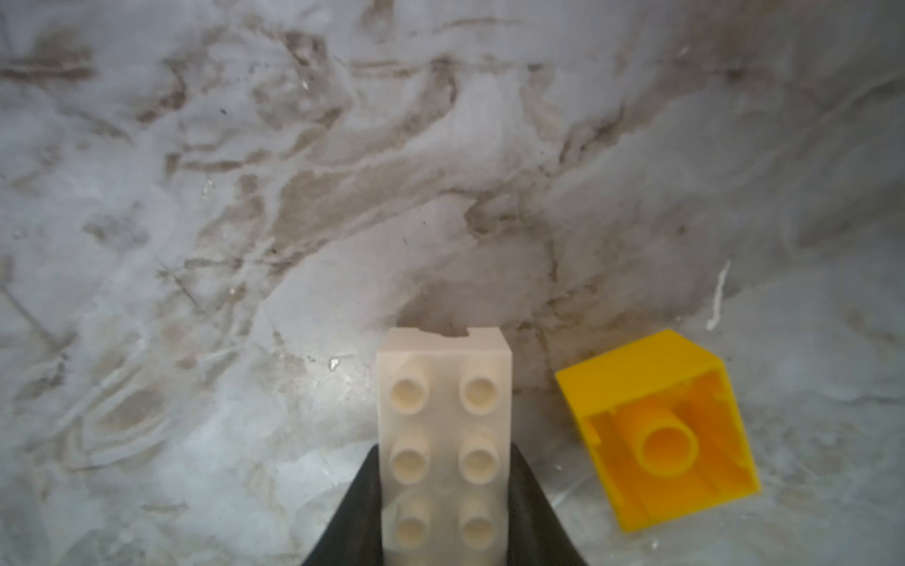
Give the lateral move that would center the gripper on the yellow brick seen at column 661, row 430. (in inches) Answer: To line the gripper up with the yellow brick seen at column 661, row 430, it needs to move 2.0 in to the right.
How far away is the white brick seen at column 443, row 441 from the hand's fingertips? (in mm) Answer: The gap from the gripper tips to the white brick seen at column 443, row 441 is around 26 mm.
